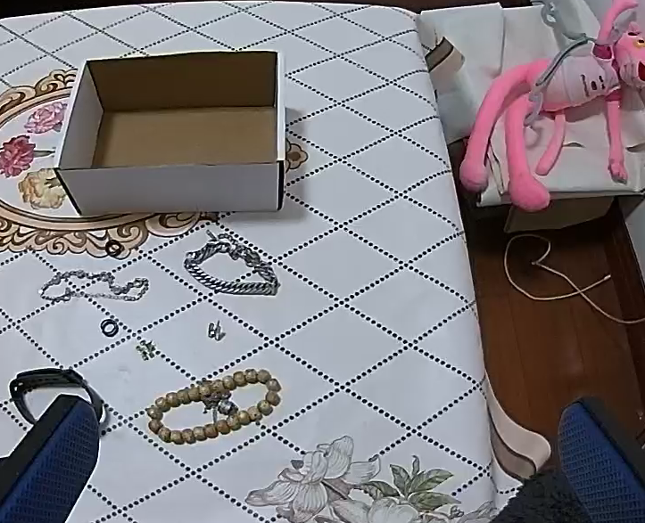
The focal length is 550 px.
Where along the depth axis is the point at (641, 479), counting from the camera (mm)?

Maybe 76 mm.

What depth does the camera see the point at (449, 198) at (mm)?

Approximately 477 mm.

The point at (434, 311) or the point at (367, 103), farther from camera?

The more distant is the point at (367, 103).

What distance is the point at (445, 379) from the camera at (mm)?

406 mm, roughly.

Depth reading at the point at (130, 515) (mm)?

It's roughly 345 mm from the lens.

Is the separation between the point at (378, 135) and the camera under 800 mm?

Yes

